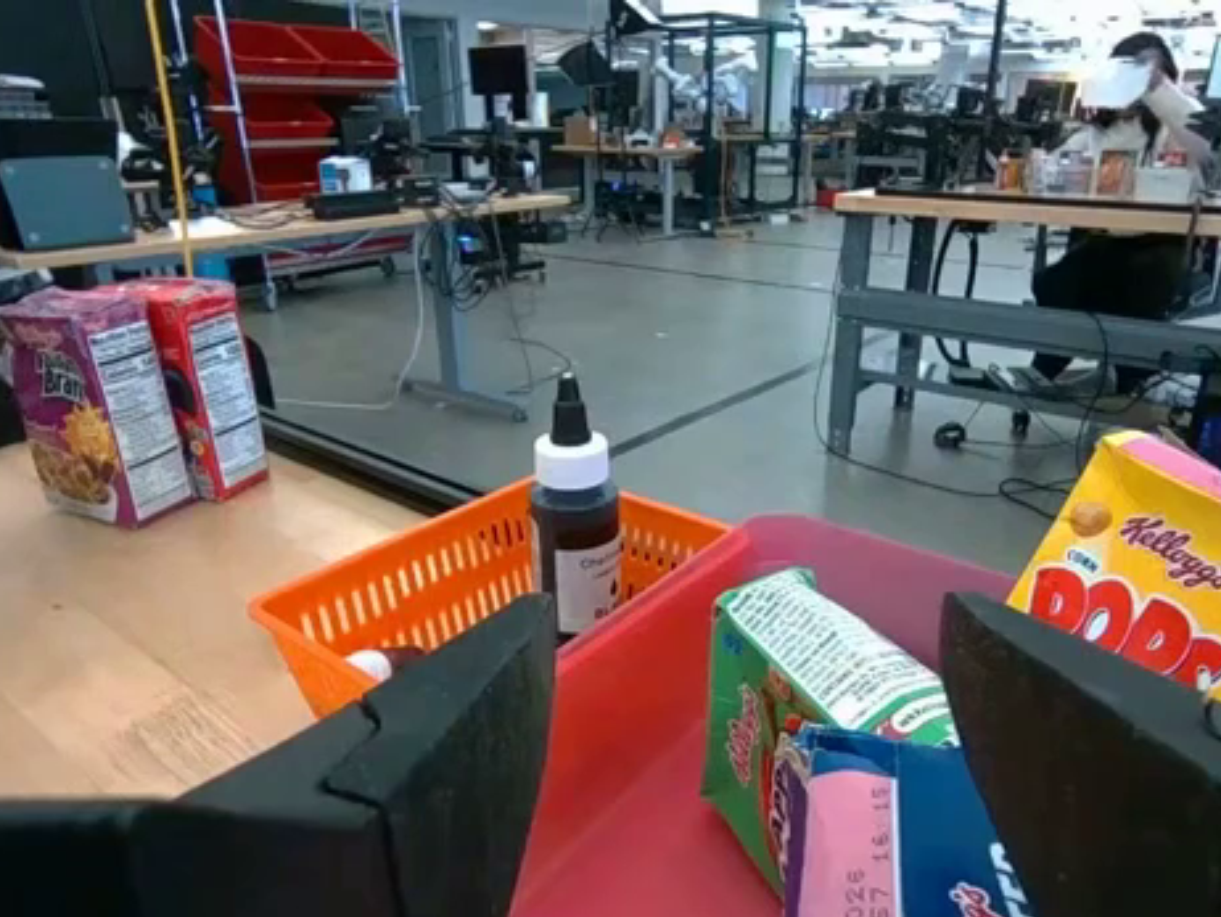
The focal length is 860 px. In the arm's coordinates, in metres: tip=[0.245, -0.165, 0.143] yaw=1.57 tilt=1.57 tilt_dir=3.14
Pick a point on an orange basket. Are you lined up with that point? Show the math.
Orange basket: at (403, 595)
Where the gripper would land if it went straight down: below the image
Error right in the image ≈ -0.114 m
Error up in the image ≈ 0.202 m
Image right, in the arm's axes = (cos(yaw), sin(yaw)) = (cos(1.57), sin(1.57)) = (0.001, 1.000)
Image up, in the arm's axes = (-sin(yaw), cos(yaw)) = (-1.000, 0.001)
Move = error right · image right + error up · image up = -0.114 · (0.001, 1.000) + 0.202 · (-1.000, 0.001) = (-0.202, -0.114) m
New position = tip + move = (0.245, -0.165) + (-0.202, -0.114) = (0.043, -0.279) m
Distance to move = √((-0.202)² + (-0.114)²) = 0.232 m
Lined up (within 0.02 m)? 0.232 ≥ 0.02, so no
